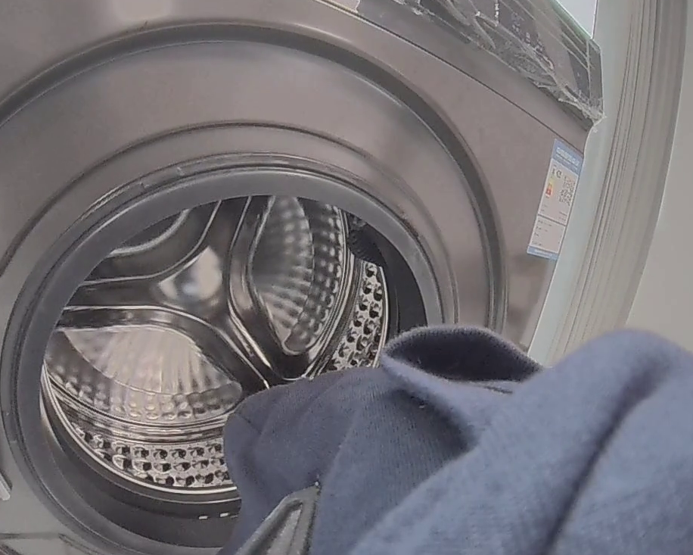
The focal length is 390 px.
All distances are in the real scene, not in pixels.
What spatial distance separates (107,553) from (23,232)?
0.229 metres

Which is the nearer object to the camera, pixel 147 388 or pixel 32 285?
pixel 32 285

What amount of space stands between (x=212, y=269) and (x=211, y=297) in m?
0.040

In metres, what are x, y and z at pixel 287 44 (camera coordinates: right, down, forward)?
(-0.033, -0.126, 0.194)

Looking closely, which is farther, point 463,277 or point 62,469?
point 463,277

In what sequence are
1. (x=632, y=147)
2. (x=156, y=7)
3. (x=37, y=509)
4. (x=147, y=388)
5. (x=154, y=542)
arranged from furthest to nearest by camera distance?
(x=632, y=147)
(x=147, y=388)
(x=154, y=542)
(x=37, y=509)
(x=156, y=7)

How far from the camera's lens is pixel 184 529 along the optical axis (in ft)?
0.923

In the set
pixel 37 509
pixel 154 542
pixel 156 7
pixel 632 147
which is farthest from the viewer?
pixel 632 147

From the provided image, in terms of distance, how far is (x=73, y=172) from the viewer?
0.165 metres

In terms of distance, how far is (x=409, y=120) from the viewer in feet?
0.808

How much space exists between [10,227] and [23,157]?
34 millimetres

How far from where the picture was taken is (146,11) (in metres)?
0.152

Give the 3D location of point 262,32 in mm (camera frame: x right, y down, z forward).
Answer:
(-44, -127, 183)

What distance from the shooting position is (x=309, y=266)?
598 mm

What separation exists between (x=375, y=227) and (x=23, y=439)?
25.3 centimetres

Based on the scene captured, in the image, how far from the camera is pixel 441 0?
216 millimetres

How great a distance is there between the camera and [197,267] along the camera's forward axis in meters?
0.486

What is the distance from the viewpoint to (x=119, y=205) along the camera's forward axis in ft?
0.577

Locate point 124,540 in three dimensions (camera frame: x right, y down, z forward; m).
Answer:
(-0.162, 0.188, 0.227)

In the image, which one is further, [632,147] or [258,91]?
[632,147]

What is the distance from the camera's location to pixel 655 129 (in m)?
1.639

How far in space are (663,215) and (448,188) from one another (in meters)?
2.475

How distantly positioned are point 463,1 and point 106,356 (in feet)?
1.779
